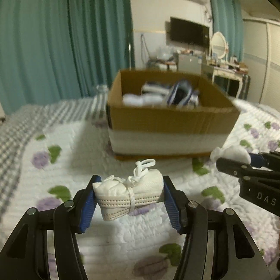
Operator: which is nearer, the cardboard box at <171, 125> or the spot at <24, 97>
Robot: the cardboard box at <171, 125>
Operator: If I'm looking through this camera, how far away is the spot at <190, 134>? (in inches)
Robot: about 7.3 inches
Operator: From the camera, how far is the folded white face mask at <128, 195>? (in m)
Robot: about 0.091 meters
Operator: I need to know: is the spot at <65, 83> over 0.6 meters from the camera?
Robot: yes
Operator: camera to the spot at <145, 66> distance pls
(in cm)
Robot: about 181.7 centimeters
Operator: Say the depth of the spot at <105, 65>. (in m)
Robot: about 1.758 meters
